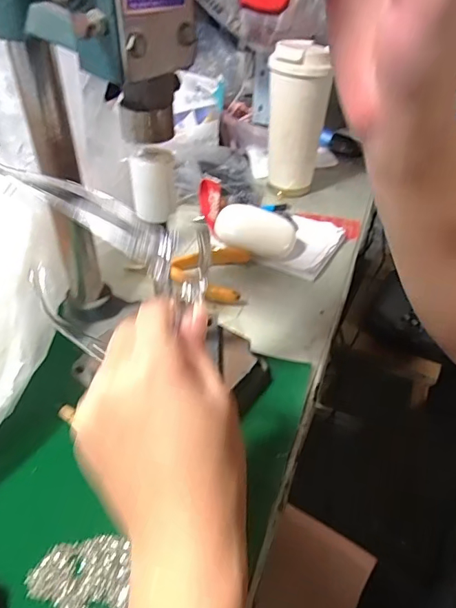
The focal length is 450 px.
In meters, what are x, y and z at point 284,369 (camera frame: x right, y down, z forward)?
(0.052, 0.061, 0.420)

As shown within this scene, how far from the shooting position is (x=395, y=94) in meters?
0.22

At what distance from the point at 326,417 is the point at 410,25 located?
99.0cm

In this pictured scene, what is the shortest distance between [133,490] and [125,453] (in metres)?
0.02

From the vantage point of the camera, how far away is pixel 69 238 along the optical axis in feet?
1.25

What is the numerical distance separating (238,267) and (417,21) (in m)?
0.36

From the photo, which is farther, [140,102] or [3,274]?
[3,274]

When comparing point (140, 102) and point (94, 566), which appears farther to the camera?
point (94, 566)

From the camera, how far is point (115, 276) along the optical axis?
52.9 centimetres

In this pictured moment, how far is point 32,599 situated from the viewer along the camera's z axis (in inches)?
10.90

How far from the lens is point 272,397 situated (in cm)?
39.5

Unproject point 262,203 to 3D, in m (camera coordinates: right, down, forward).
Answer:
(0.050, -0.146, 0.656)

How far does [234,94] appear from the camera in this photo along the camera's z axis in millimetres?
870

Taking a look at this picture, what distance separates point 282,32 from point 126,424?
0.65 m

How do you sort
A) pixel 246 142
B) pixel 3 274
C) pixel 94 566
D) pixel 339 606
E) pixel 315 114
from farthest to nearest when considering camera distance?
pixel 246 142, pixel 315 114, pixel 339 606, pixel 3 274, pixel 94 566

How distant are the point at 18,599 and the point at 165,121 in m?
0.30

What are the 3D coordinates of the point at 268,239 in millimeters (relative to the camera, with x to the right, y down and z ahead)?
(49, -79, 553)

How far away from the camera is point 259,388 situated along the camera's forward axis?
1.319 feet

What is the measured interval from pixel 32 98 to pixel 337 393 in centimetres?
88.4

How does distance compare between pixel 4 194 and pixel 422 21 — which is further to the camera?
pixel 4 194

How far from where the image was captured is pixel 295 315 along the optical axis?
48.6 centimetres

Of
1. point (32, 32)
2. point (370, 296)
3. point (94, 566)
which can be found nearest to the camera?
point (32, 32)

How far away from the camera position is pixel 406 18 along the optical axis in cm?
19.9
